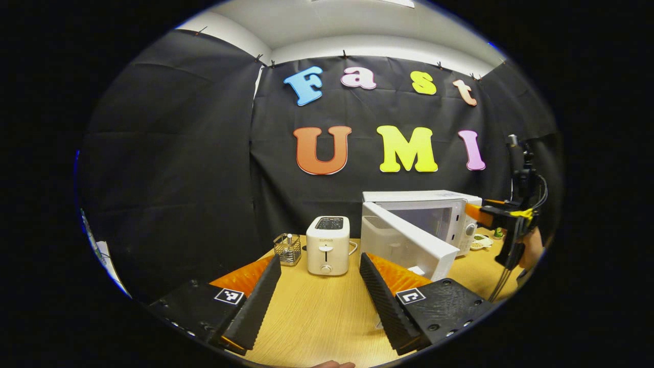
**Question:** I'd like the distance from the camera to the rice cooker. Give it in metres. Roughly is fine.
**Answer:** The camera can't see the rice cooker from here.

**Question:** Camera distance of the spot at pixel (245, 193)? Give it in metres. Roughly is fine.
**Answer:** Roughly 0.76 meters.

**Question:** Is a cream-white toaster in the frame? Reply YES or NO.
**Answer:** YES.

**Question:** Range to the spot at pixel (375, 273)? Give it in metres. Roughly is fine.
**Answer:** Depth: 0.10 meters.

**Question:** Do you have the open door in sight? Reply YES or NO.
**Answer:** YES.

